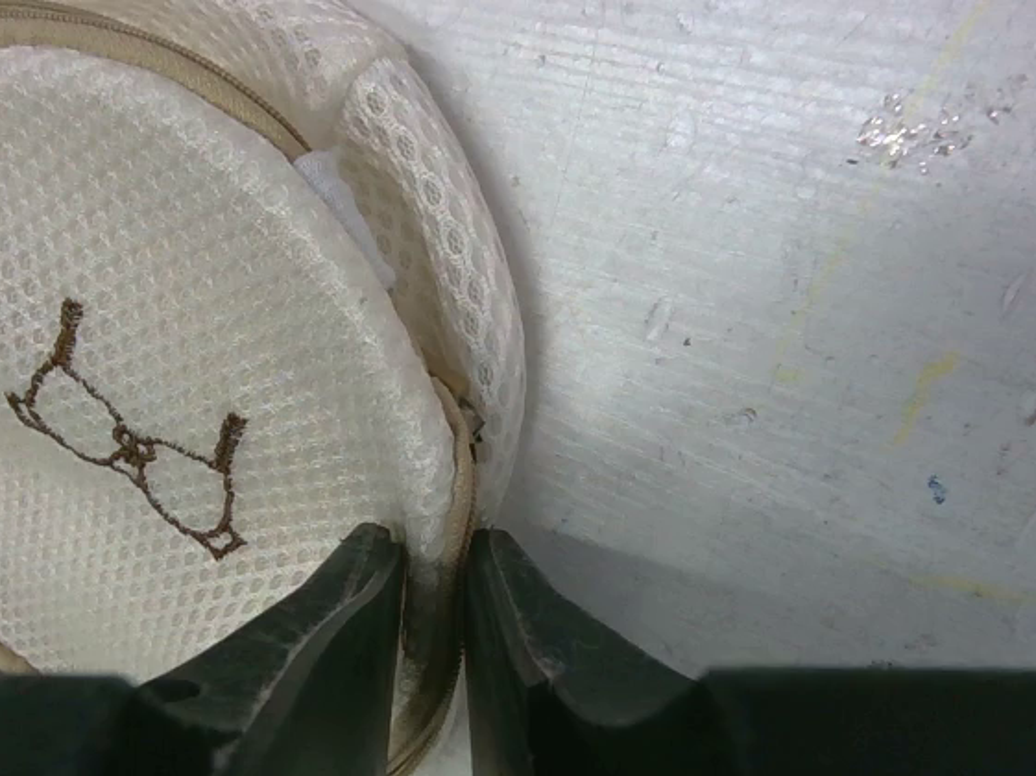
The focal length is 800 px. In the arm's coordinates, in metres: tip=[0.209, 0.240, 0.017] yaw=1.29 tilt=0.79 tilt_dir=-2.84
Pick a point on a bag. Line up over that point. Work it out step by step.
Bag: pixel (37, 315)
Going straight down, the gripper lands at: (428, 540)
Gap right in the picture: about -0.075 m
Gap up in the picture: about 0.041 m
Picture right, in the arm's axes = (cos(yaw), sin(yaw)) = (cos(1.29), sin(1.29)) = (0.277, 0.961)
Picture up, in the arm's axes = (-sin(yaw), cos(yaw)) = (-0.961, 0.277)
Move = gap right * picture right + gap up * picture up = -0.075 * (0.277, 0.961) + 0.041 * (-0.961, 0.277) = (-0.060, -0.061) m
Goal = tip + move = (0.209, 0.240) + (-0.060, -0.061) = (0.149, 0.179) m
Distance to move = sqrt((-0.060)^2 + (-0.061)^2) = 0.086 m
Already lined up (within 0.02 m)? 0.086 >= 0.02, so no
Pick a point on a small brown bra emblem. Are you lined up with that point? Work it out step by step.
Small brown bra emblem: pixel (139, 446)
Going straight down, the gripper lands at: (428, 540)
Gap right in the picture: about -0.059 m
Gap up in the picture: about 0.014 m
Picture right, in the arm's axes = (cos(yaw), sin(yaw)) = (cos(1.29), sin(1.29)) = (0.277, 0.961)
Picture up, in the arm's axes = (-sin(yaw), cos(yaw)) = (-0.961, 0.277)
Move = gap right * picture right + gap up * picture up = -0.059 * (0.277, 0.961) + 0.014 * (-0.961, 0.277) = (-0.030, -0.053) m
Goal = tip + move = (0.209, 0.240) + (-0.030, -0.053) = (0.179, 0.187) m
Distance to move = sqrt((-0.030)^2 + (-0.053)^2) = 0.061 m
Lined up (within 0.02 m)? 0.061 >= 0.02, so no
